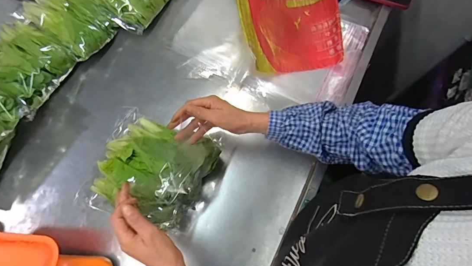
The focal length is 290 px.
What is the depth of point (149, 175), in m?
0.478
